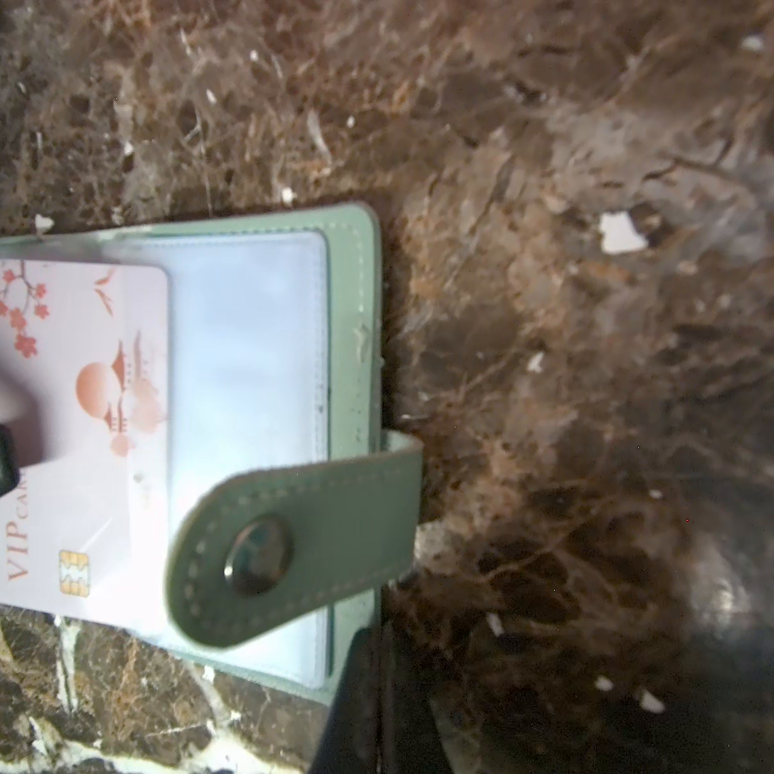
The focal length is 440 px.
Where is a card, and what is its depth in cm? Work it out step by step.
Position in the image: (68, 324)
Edges: (70, 262), (70, 616)
Apparent size = 616 - 262 = 354 px
True size ≈ 9.4 cm
Depth = focal length × true size / apparent size = 440 × 9.4 / 354 = 11.7 cm
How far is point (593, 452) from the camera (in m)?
0.079
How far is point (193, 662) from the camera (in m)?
0.122
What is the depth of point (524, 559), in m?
0.086
